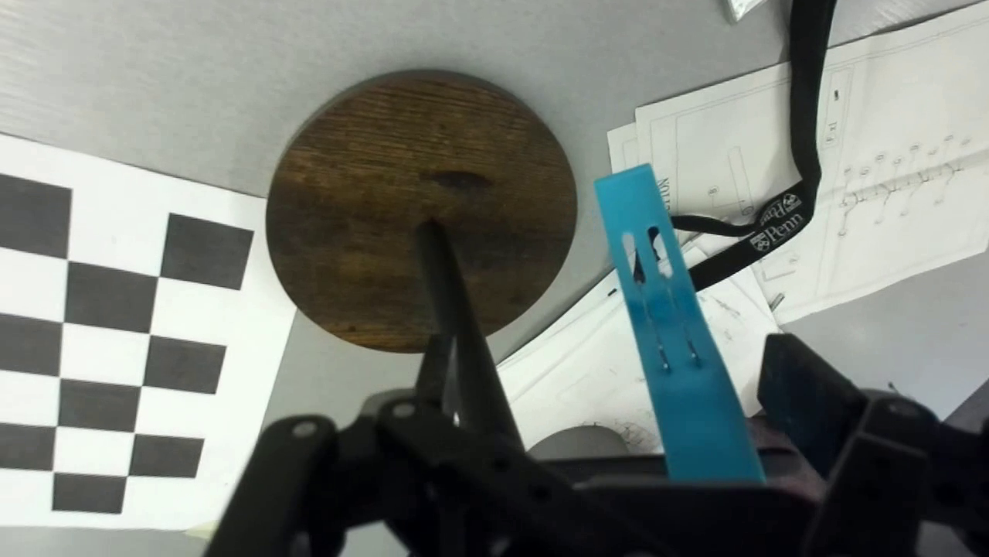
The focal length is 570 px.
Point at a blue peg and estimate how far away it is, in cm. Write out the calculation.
Location: (683, 371)
Endpoints: (636, 345), (705, 321)
Apparent span = √((705 - 636)² + (345 - 321)²) = 73 px
Real span ≈ 2.1 cm
Depth = focal length × real span / apparent span = 570 × 2.1 / 73 = 16.4 cm
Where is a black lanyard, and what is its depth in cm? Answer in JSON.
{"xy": [807, 115], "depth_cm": 32.7}
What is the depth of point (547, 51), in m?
0.278
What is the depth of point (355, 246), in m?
0.294
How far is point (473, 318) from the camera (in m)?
0.238
